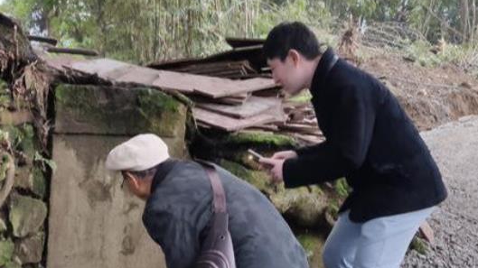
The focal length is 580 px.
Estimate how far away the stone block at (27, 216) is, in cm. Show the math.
Opposite edges: (22, 195), (22, 238)
Actual span ≈ 28.4 cm
Apparent span = 238 - 195 = 43 px
Depth = focal length × actual span / apparent span = 580 × 28.4 / 43 = 383.1 cm
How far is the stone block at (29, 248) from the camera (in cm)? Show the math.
Opposite edges: (37, 232), (36, 264)
Actual span ≈ 20.9 cm
Apparent span = √((37 - 36)² + (264 - 232)²) = 32 px
Depth = focal length × actual span / apparent span = 580 × 20.9 / 32 = 378.8 cm
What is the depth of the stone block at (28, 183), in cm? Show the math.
Opposite edges: (32, 164), (32, 195)
Actual span ≈ 21.1 cm
Apparent span = 195 - 164 = 31 px
Depth = focal length × actual span / apparent span = 580 × 21.1 / 31 = 394.8 cm
